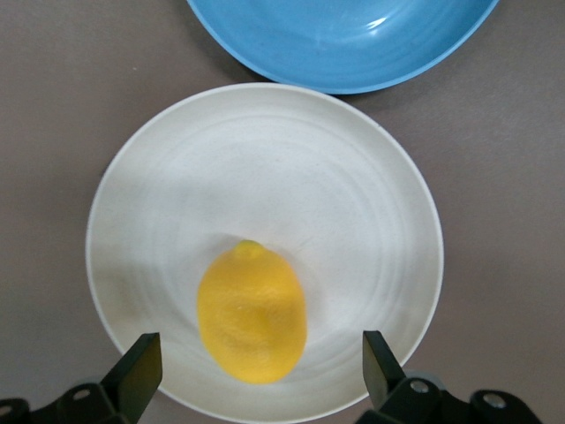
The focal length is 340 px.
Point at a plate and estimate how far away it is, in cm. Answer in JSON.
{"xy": [277, 165], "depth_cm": 22.7}
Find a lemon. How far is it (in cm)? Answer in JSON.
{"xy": [250, 300], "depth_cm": 19.1}
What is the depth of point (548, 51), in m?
0.212
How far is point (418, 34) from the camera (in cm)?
20.4
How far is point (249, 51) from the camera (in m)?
0.201
